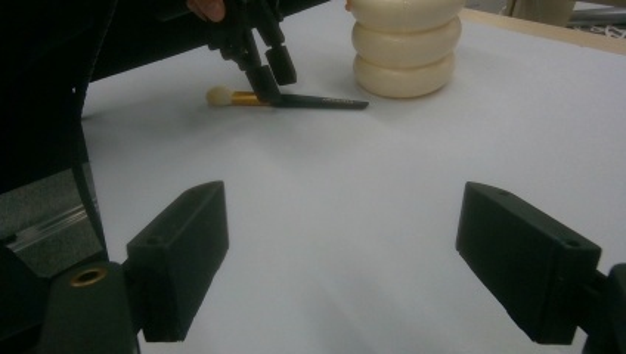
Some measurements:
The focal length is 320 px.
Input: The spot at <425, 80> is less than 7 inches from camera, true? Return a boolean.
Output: False
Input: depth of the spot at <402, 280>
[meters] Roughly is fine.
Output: 0.19 meters.
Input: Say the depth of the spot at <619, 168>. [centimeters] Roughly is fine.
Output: 22 centimeters.
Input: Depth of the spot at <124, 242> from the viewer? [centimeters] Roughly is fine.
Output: 23 centimeters.
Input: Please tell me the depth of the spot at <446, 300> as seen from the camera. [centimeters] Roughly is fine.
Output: 17 centimeters.
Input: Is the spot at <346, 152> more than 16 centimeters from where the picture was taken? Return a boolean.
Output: True
